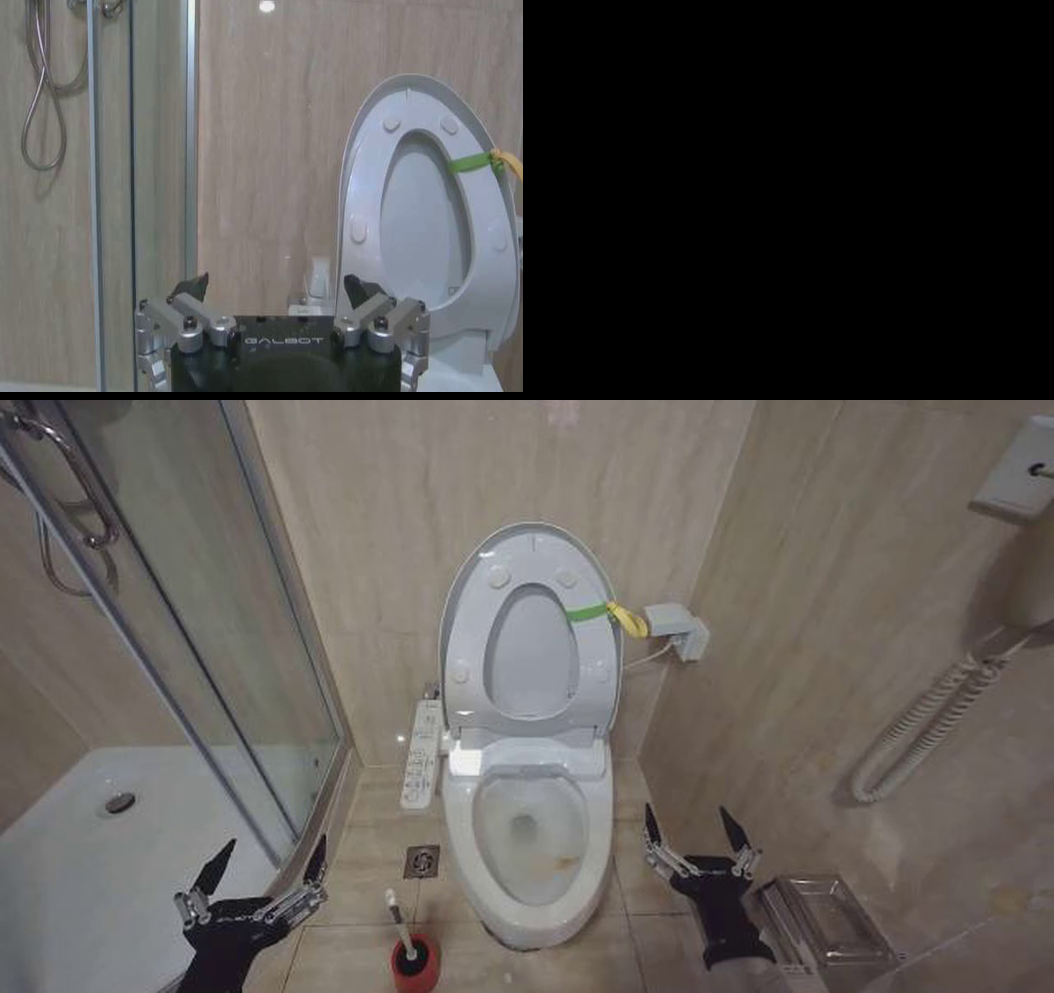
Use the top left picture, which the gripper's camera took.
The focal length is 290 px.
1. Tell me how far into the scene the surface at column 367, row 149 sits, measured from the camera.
Estimated at 651 millimetres.
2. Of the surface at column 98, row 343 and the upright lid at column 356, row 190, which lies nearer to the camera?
the surface at column 98, row 343
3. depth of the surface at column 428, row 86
Looks like 680 millimetres.
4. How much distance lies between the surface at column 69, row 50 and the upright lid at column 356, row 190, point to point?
About 971 millimetres apart.
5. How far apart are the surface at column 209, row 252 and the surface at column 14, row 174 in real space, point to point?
It's about 694 millimetres.
